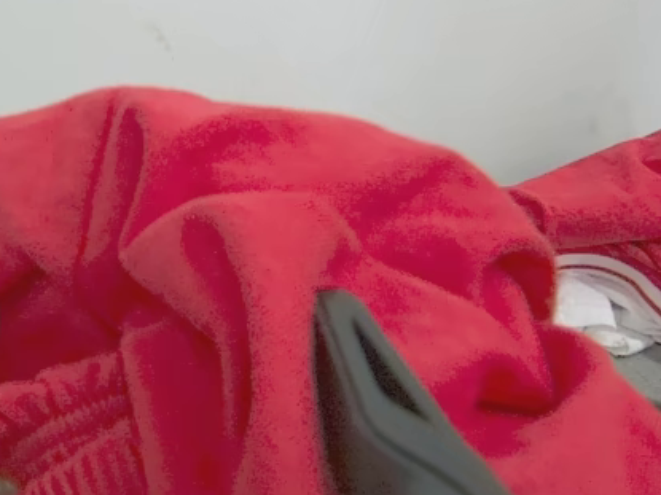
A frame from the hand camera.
### which one closer to camera, the surface at (x=548, y=158) or the surface at (x=308, y=18)?
The surface at (x=308, y=18)

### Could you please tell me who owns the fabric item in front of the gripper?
Sorry, the photo can't show that.

### What's the depth to the red garment near (x=225, y=222)?
10.0cm

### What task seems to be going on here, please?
A gripper seems to be handling or picking up a piece of clothing.

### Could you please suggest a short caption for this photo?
Gripper reaching into red fabric

